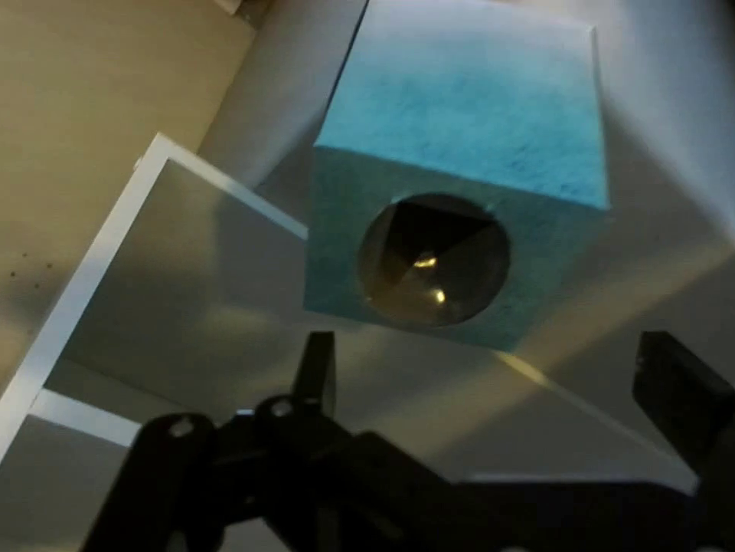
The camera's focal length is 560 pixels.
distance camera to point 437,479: 87mm
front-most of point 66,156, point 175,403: point 175,403
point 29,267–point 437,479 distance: 699mm
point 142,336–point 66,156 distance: 369mm
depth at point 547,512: 88mm
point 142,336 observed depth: 523mm
